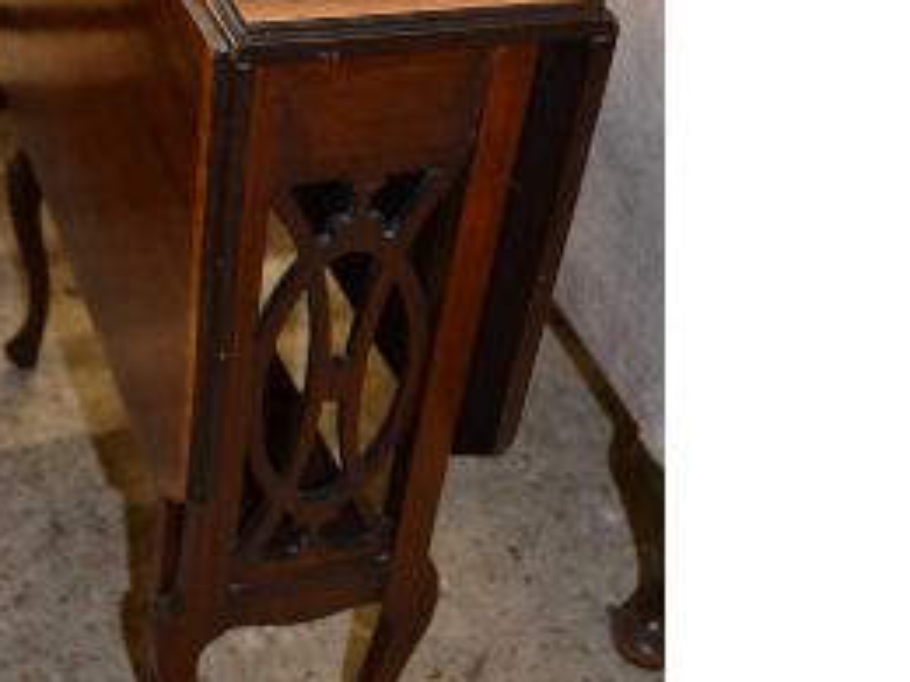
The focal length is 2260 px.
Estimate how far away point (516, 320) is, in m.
1.523
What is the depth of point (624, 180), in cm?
183.2
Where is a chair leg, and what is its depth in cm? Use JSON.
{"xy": [649, 550], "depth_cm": 193.6}
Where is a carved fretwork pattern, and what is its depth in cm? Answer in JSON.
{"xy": [337, 368], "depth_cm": 154.2}
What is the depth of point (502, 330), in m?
1.534
